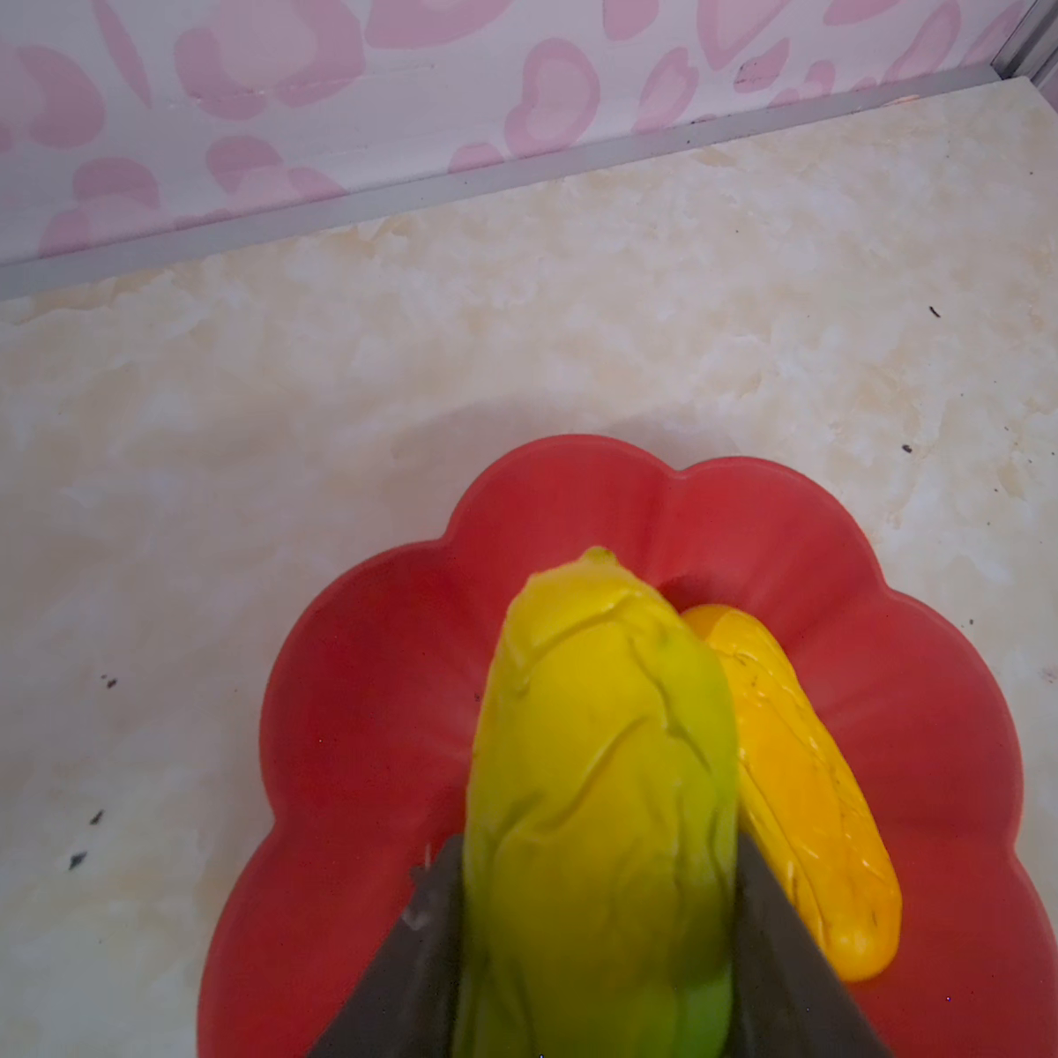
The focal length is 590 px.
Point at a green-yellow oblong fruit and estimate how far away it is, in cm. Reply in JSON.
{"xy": [600, 831], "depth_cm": 7.3}
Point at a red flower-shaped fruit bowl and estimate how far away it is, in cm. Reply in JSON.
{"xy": [730, 531], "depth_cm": 22.6}
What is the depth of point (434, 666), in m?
0.200
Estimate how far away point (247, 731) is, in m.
0.210
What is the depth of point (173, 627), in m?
0.216
